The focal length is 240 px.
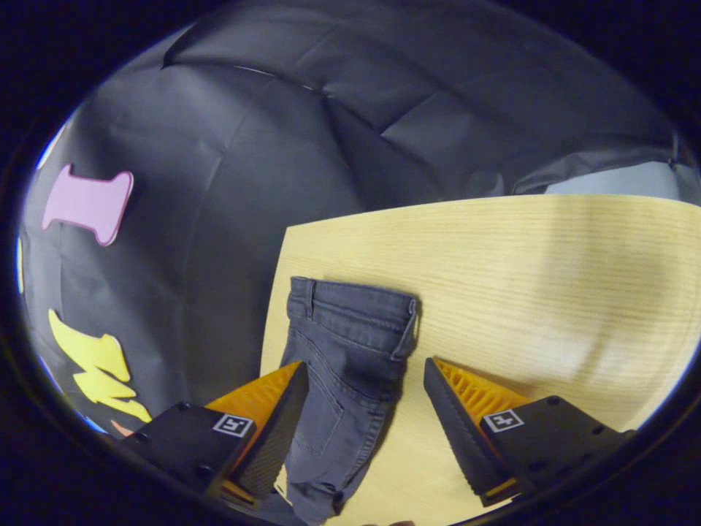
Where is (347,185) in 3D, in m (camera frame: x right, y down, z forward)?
(-0.008, -0.214, 0.546)

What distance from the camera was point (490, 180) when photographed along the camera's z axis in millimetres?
679

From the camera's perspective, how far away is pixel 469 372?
4.31 inches

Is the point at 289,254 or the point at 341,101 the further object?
the point at 341,101

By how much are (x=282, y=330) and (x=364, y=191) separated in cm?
42.5

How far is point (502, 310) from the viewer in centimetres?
10.3

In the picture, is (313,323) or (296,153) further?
(296,153)

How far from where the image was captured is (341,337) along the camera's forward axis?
181 mm

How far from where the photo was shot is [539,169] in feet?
1.82

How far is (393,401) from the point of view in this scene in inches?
5.48

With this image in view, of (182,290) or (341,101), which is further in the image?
(341,101)

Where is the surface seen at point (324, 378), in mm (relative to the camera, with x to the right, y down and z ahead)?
(-25, 116, 186)

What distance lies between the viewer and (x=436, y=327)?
0.14 metres

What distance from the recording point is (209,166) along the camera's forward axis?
1.322 ft

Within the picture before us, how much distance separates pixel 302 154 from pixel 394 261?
44.2cm

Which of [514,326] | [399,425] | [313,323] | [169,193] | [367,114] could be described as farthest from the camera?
[367,114]

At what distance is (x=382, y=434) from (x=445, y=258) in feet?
0.54

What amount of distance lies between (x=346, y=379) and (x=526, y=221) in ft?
0.57

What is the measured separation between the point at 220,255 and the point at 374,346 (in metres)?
0.42

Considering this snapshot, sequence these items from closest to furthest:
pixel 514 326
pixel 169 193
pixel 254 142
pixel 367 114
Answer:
1. pixel 514 326
2. pixel 169 193
3. pixel 254 142
4. pixel 367 114

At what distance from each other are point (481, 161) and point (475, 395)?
798 mm

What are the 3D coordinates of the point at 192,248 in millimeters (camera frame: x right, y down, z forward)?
(-326, -35, 402)

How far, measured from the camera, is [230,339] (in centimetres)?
44.9
